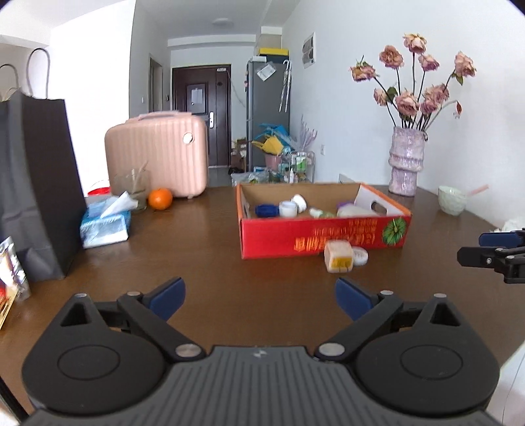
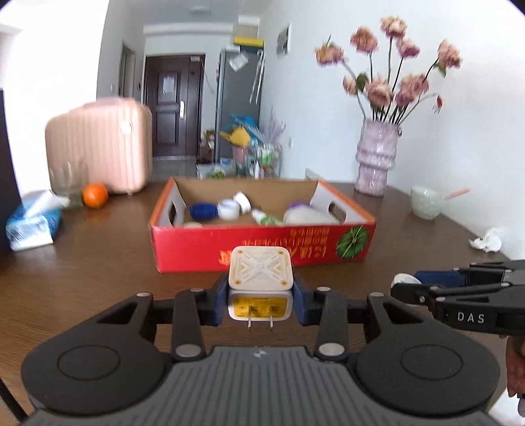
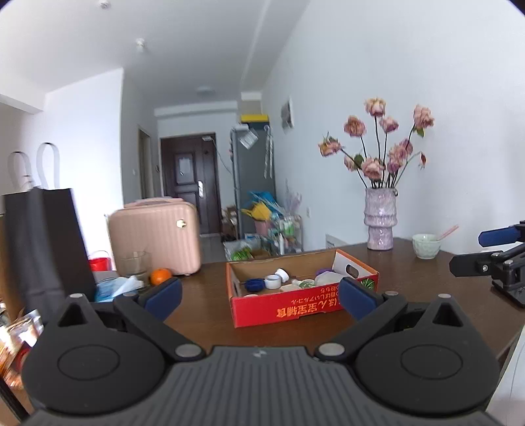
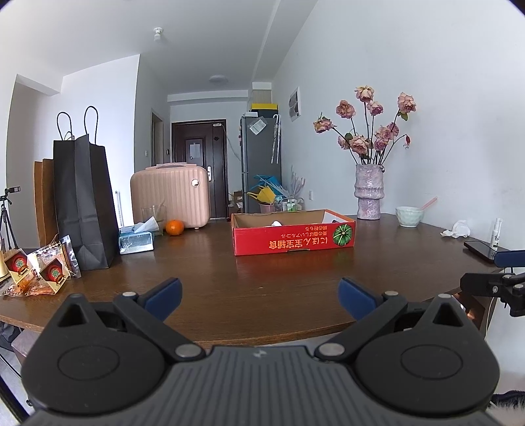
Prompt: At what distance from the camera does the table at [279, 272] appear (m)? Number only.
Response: 0.49

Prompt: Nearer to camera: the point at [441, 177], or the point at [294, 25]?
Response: point at [441, 177]

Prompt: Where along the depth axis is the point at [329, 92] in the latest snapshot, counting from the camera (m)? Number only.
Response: 1.70

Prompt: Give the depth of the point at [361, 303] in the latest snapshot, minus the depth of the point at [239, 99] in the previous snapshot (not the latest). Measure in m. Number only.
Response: -3.98

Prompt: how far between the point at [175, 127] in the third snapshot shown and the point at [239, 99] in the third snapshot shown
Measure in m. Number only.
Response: 1.51

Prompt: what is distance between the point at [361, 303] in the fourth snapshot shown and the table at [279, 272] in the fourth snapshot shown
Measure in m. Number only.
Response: 0.39

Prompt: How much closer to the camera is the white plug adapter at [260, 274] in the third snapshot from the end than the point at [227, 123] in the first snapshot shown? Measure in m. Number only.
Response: 4.45

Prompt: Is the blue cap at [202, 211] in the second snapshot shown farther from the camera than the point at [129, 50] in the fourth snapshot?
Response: Nope

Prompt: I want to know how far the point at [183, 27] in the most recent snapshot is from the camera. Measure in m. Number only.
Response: 2.02

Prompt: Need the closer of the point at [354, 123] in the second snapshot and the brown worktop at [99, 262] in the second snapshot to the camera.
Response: brown worktop at [99, 262] in the second snapshot

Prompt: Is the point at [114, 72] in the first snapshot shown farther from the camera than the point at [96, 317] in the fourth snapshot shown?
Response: Yep

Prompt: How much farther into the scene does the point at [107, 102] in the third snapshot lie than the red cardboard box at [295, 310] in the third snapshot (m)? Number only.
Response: 1.90

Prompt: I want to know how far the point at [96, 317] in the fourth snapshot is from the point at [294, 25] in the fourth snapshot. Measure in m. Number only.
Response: 2.89

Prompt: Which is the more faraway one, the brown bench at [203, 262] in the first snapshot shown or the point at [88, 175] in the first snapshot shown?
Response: point at [88, 175] in the first snapshot shown

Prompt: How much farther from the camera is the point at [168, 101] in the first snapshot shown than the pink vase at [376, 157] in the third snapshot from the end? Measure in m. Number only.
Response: 3.38

